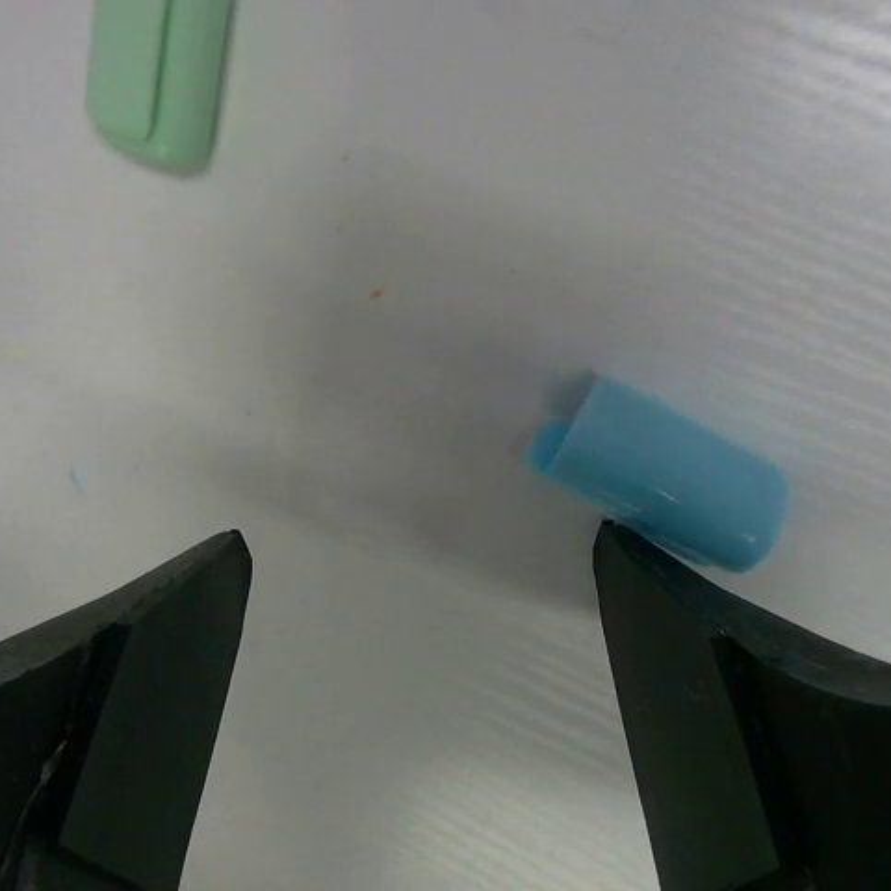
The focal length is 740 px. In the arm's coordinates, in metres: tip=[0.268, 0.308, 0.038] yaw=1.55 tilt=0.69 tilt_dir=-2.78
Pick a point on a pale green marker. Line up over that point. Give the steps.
Pale green marker: pixel (156, 51)
Where the gripper would land: (440, 525)
Offset right in the picture ~ -0.045 m
Offset up in the picture ~ 0.093 m
Picture right, in the arm's axes = (cos(yaw), sin(yaw)) = (cos(1.55), sin(1.55)) = (0.021, 1.000)
Picture up, in the arm's axes = (-sin(yaw), cos(yaw)) = (-1.000, 0.021)
Move = offset right * picture right + offset up * picture up = -0.045 * (0.021, 1.000) + 0.093 * (-1.000, 0.021) = (-0.094, -0.043) m
New position = tip + move = (0.268, 0.308) + (-0.094, -0.043) = (0.174, 0.265) m
Distance to move = sqrt((-0.094)**2 + (-0.043)**2) = 0.103 m
Already lined up (within 0.02 m)? 0.103 >= 0.02, so no
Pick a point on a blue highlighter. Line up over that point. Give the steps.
Blue highlighter: pixel (669, 477)
Where the gripper would land: (440, 525)
Offset right in the picture ~ 0.047 m
Offset up in the picture ~ 0.018 m
Picture right, in the arm's axes = (cos(yaw), sin(yaw)) = (cos(1.55), sin(1.55)) = (0.021, 1.000)
Picture up, in the arm's axes = (-sin(yaw), cos(yaw)) = (-1.000, 0.021)
Move = offset right * picture right + offset up * picture up = 0.047 * (0.021, 1.000) + 0.018 * (-1.000, 0.021) = (-0.017, 0.047) m
New position = tip + move = (0.268, 0.308) + (-0.017, 0.047) = (0.251, 0.355) m
Distance to move = sqrt((-0.017)**2 + 0.047**2) = 0.050 m
Already lined up (within 0.02 m)? 0.050 >= 0.02, so no
